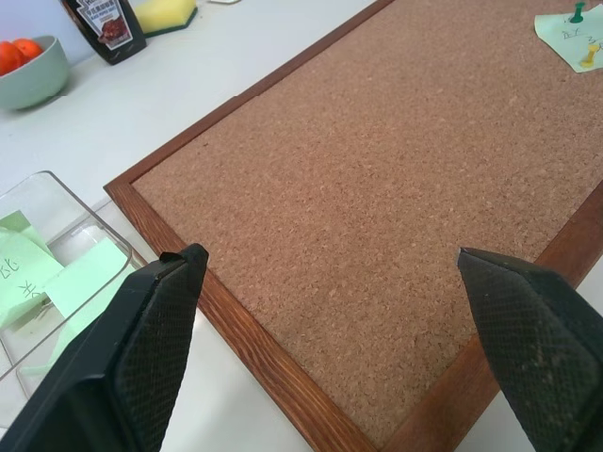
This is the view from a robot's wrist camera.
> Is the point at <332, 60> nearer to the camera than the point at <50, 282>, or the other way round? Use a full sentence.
From the camera's viewpoint, the closer of the point at <50, 282> and the point at <332, 60> is the point at <50, 282>.
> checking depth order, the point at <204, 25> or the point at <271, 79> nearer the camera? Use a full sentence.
Of the two, the point at <204, 25> and the point at <271, 79>, the one nearest the camera is the point at <271, 79>.
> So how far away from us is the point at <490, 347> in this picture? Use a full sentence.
The range from the camera to the point at <490, 347> is 3.5 inches.
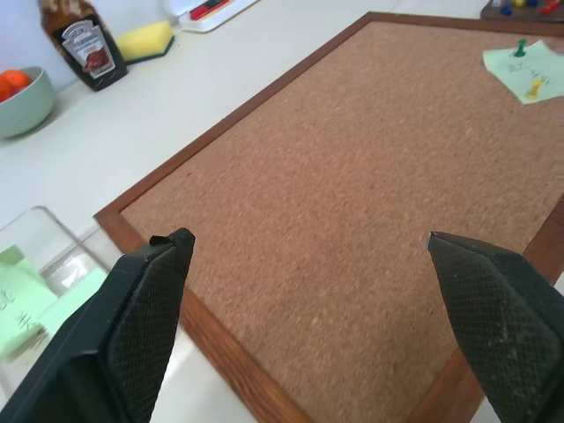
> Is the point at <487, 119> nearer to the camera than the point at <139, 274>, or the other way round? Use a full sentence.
From the camera's viewpoint, the closer of the point at <139, 274> and the point at <487, 119> is the point at <139, 274>.
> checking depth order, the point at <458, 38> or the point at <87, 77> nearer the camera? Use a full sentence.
Of the two, the point at <458, 38> and the point at <87, 77>, the one nearest the camera is the point at <458, 38>.
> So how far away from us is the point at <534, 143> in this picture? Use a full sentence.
The range from the camera to the point at <534, 143> is 9.0 inches.
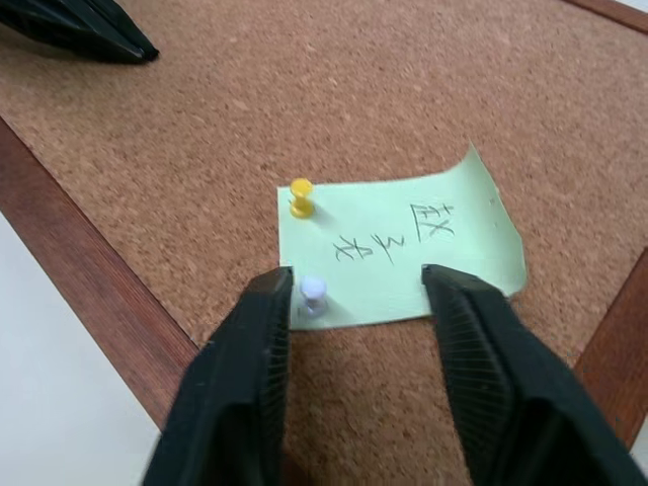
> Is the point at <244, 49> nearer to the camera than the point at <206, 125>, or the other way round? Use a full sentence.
From the camera's viewpoint, the closer of the point at <206, 125> and the point at <244, 49> is the point at <206, 125>.
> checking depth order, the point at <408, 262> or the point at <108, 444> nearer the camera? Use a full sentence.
Of the two, the point at <408, 262> and the point at <108, 444>, the one nearest the camera is the point at <108, 444>.
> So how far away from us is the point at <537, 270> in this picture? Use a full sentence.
The range from the camera to the point at <537, 270> is 4.8 inches.
